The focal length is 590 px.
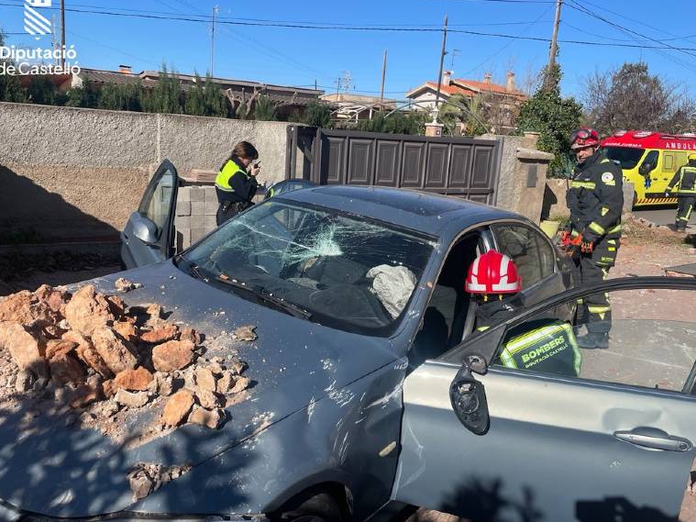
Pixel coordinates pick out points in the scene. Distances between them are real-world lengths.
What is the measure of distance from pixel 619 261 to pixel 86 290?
9756 mm

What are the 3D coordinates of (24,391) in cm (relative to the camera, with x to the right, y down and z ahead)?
(-117, 47, 213)

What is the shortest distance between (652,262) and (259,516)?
10.4 m

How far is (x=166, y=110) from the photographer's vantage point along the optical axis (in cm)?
984

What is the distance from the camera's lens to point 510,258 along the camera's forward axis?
3574 mm

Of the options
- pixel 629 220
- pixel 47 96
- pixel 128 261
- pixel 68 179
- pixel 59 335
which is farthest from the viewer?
pixel 629 220

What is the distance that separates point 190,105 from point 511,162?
19.3 feet

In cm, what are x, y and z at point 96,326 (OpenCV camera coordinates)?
(-103, 27, 240)

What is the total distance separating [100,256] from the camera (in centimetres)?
745

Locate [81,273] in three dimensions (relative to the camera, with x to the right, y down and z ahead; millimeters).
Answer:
(-3106, 149, 6836)

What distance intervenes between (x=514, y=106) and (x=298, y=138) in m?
17.2

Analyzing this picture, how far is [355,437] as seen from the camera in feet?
7.33

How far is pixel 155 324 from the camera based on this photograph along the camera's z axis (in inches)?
103

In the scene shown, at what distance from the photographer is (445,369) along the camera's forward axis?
8.09 feet

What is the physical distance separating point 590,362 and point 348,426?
129 centimetres

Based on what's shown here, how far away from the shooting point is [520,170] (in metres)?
11.1

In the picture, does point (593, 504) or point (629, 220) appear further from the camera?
point (629, 220)

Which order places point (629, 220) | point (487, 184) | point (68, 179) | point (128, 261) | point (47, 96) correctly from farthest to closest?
point (629, 220)
point (487, 184)
point (47, 96)
point (68, 179)
point (128, 261)

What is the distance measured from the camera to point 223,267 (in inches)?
127

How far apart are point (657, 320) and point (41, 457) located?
2870mm

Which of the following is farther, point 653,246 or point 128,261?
point 653,246

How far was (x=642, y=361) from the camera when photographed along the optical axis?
9.41 feet

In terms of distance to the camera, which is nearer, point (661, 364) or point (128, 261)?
point (661, 364)
